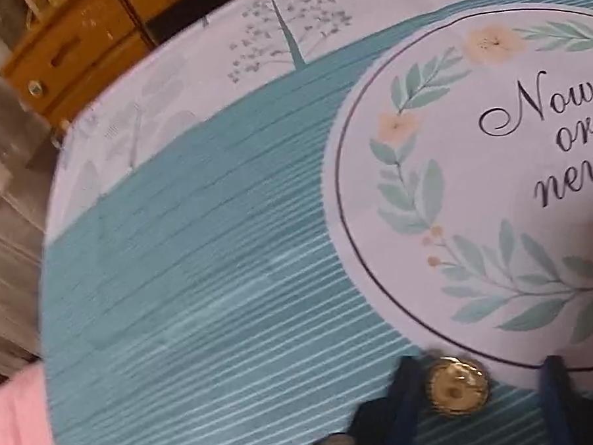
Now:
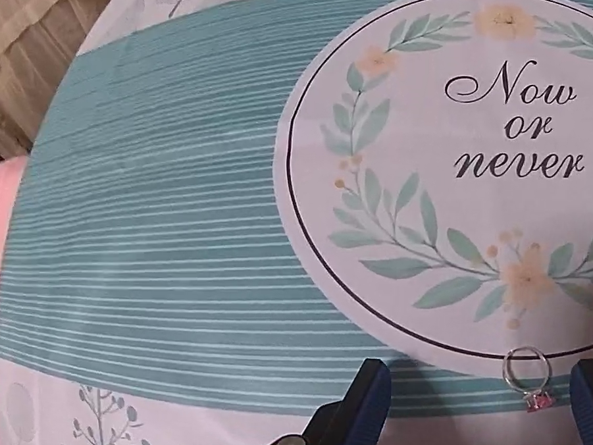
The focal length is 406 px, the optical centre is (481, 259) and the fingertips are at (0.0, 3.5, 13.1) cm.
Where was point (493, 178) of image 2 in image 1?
[575, 194]
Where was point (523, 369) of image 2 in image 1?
out of view
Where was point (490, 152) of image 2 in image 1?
[558, 171]
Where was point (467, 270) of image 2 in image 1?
out of view
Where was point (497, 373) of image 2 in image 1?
out of view
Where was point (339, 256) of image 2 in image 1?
[474, 332]
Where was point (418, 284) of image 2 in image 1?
[565, 321]
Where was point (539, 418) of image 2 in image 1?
out of view
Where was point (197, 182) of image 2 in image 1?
[267, 325]
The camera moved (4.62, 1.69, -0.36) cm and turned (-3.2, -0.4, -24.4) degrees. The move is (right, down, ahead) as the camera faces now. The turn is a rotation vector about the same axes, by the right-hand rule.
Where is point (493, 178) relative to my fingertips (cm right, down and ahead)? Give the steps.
In image 1: (575, 194)
Lens distortion: small
With the camera's turn undone = (575, 194) rotated by (3.2, 0.4, 24.4) degrees = (602, 217)
Disparity in x = 602 - 493 = 109 px
Pixels from centre = 602 - 481 = 121 px
Depth = (focal length · move right - pixels from centre · move ahead) / disparity = (406 · 4.62 - 121 · (-0.36)) / 109 = (1875.72 - (-43.56)) / 109 = 1919.28 / 109 = 17.6 cm
Right of the camera = (x - centre x) · depth / focal length = (493 - 481) · 17.6 / 406 = 0.5 cm
Down from the camera = (y - centre y) · depth / focal length = (178 - 259) · 17.6 / 406 = -3.5 cm
From the fingertips = (right, down, depth) - fingertips = (0.5, -3.5, 17.6) - (0.0, 3.5, 13.1) = (0.5, -7.0, 4.5) cm
Would closing now pinch that exact spot? no
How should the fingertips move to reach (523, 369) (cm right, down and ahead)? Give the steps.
In image 1: out of view, so can't triangulate
Depth by eye ≈ 14.8 cm
Right of the camera ≈ 1.6 cm
Down from the camera ≈ 4.2 cm
From the fingertips = (right, down, depth) - fingertips = (1.6, 4.2, 14.8) - (0.0, 3.5, 13.1) = (1.6, 0.7, 1.7) cm
Would closing now pinch that exact spot? maybe
